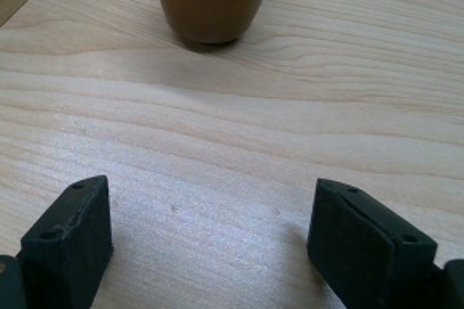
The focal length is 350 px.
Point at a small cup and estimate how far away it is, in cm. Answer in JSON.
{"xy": [209, 21], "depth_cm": 13.4}
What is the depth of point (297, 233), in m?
0.109
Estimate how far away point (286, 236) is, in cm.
10.9
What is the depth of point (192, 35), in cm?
14.4
